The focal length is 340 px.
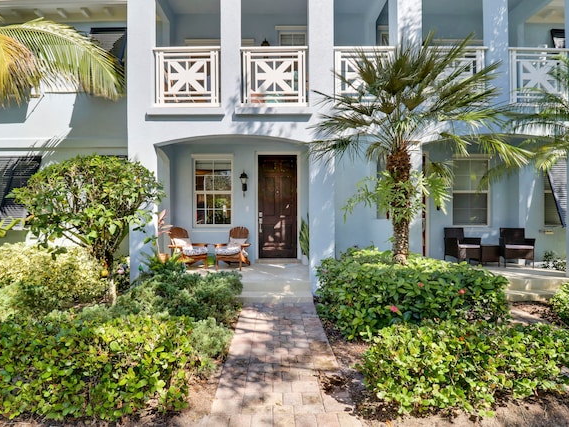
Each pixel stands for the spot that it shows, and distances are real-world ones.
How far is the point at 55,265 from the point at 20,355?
336 cm

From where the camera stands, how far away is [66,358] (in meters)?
2.87

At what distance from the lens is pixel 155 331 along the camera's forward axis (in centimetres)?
310

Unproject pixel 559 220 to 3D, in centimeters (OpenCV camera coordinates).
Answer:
(684, 17, 880)

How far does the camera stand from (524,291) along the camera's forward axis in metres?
7.05

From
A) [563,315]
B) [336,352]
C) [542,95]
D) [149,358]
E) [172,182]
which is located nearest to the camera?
[149,358]

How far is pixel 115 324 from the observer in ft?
10.6

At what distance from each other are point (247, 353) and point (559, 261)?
8130 millimetres

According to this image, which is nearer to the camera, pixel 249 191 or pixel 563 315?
pixel 563 315

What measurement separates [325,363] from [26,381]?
9.85ft

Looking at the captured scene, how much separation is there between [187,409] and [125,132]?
7.18 m

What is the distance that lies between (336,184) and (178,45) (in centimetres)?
557

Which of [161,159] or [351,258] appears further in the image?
[161,159]

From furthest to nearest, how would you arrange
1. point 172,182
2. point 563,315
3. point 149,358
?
1. point 172,182
2. point 563,315
3. point 149,358

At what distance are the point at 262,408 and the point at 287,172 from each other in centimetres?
663

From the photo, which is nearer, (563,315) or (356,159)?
(563,315)

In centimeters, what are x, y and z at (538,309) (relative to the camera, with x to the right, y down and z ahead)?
(465, 176, 646)

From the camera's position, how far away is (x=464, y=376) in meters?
2.99

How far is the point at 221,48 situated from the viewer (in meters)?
6.75

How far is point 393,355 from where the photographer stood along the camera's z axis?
3.06 meters

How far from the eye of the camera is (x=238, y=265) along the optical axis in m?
8.44

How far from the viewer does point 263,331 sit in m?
5.13

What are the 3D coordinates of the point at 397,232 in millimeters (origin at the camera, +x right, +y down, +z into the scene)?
(1760, 297, 5437)
